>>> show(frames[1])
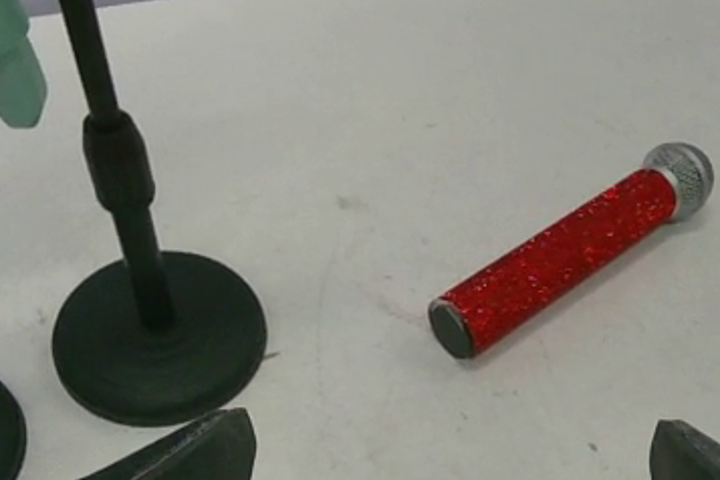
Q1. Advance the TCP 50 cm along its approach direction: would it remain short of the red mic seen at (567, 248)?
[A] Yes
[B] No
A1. [B] No

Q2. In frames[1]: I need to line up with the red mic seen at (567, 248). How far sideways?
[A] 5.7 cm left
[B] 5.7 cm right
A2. [B] 5.7 cm right

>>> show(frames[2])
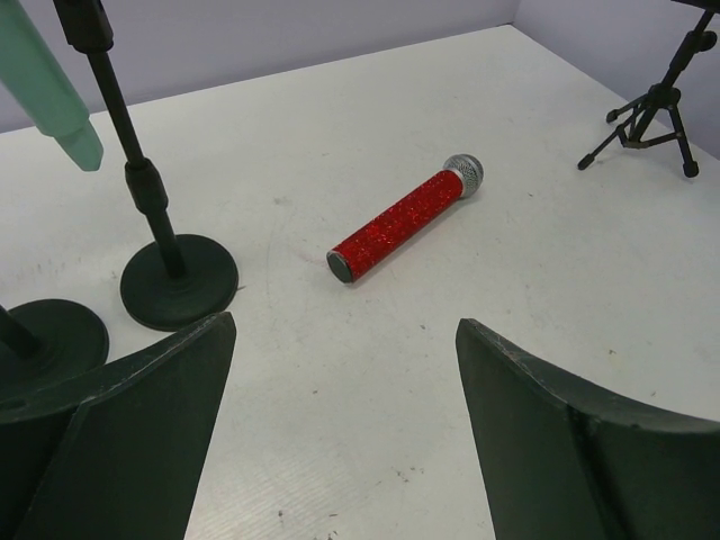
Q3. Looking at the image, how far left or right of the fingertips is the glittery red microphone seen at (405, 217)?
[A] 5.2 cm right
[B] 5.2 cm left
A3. [A] 5.2 cm right

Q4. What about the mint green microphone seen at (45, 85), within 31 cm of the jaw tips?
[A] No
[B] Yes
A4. [B] Yes

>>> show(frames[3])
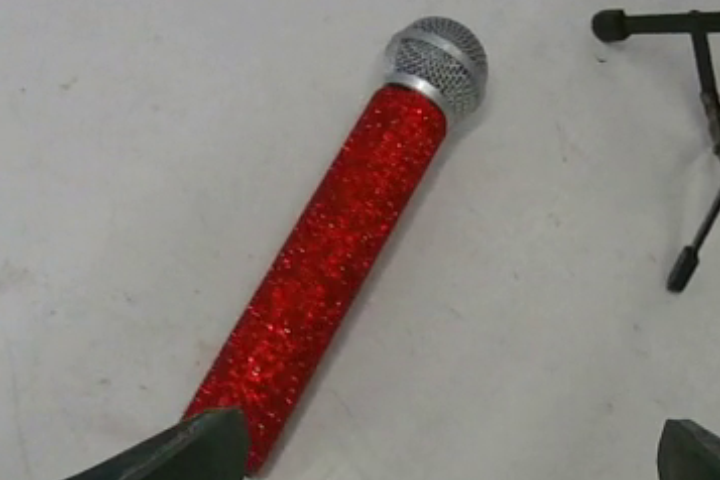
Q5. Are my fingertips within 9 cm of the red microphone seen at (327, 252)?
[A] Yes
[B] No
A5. [B] No

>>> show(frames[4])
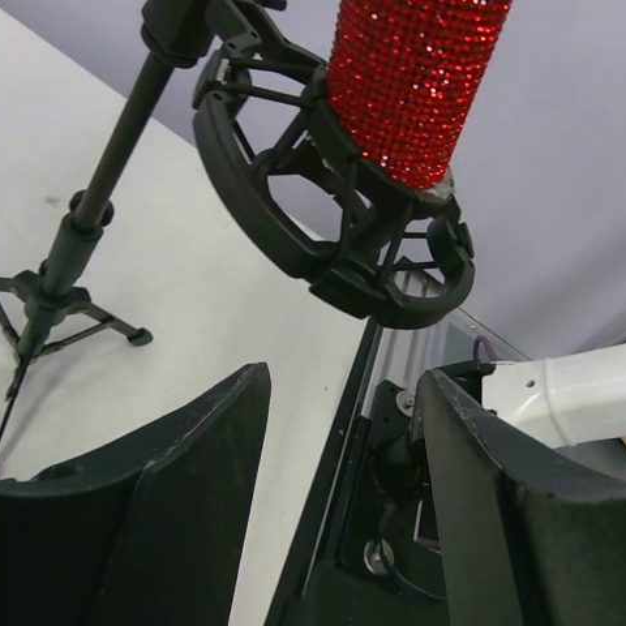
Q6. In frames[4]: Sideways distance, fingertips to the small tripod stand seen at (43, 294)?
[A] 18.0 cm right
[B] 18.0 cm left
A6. [B] 18.0 cm left

